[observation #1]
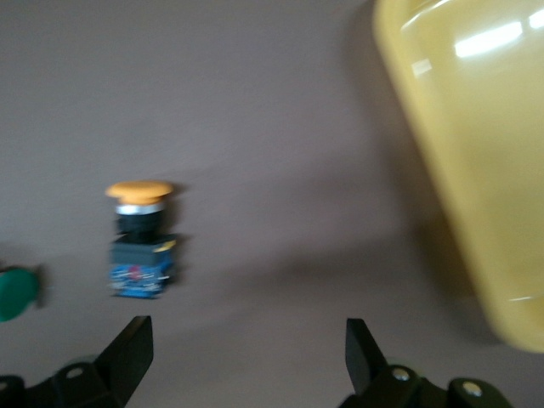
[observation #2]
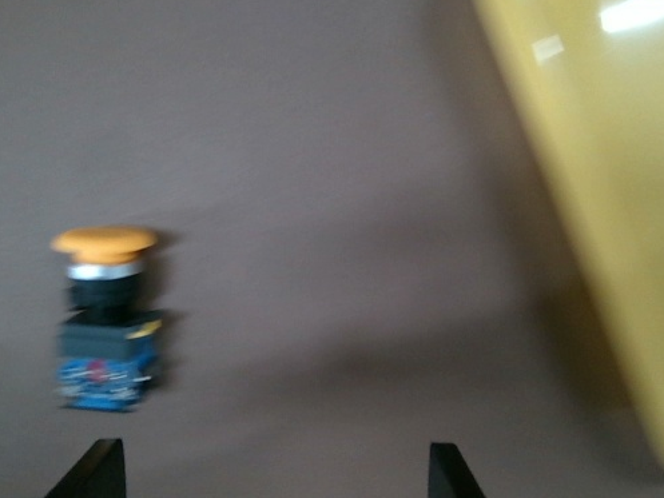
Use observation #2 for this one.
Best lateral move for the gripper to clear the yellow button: right.
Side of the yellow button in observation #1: left.
